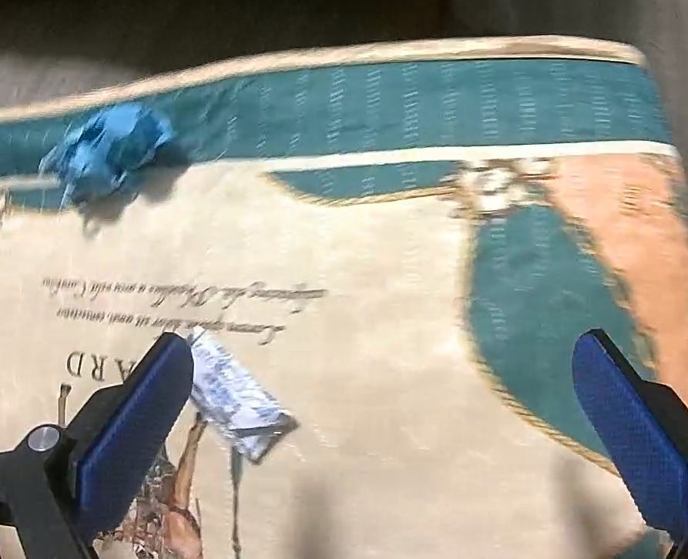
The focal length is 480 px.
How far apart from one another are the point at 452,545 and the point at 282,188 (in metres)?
0.18

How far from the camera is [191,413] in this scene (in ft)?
0.68

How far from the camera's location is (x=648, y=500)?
6.9 cm

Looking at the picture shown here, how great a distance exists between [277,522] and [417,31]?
0.53m

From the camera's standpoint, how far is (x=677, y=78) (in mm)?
438

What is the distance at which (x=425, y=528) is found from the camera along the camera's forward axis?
0.17 metres

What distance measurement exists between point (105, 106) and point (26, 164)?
71 mm

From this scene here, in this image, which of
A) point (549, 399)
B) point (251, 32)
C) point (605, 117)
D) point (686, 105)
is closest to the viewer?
point (549, 399)

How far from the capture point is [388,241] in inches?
8.14

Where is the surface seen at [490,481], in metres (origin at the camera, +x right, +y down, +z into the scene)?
(0.056, 0.083, 0.172)

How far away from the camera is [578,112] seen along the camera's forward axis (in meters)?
0.20

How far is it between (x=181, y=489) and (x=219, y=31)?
1.924 feet

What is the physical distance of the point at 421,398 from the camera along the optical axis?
187 mm

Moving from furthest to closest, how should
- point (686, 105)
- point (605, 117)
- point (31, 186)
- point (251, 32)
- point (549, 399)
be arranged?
point (251, 32), point (686, 105), point (31, 186), point (605, 117), point (549, 399)

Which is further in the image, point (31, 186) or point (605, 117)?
point (31, 186)

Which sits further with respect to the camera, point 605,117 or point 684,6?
point 684,6

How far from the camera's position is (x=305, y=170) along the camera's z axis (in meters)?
0.22

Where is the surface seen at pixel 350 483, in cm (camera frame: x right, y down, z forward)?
(0.1, 8.6, 18.5)

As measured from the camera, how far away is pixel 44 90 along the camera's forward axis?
626 mm

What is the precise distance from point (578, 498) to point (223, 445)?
0.15 m

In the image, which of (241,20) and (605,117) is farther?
(241,20)

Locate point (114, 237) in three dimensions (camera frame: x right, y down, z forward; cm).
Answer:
(-12.6, -1.9, 23.8)

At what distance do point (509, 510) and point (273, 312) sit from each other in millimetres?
131
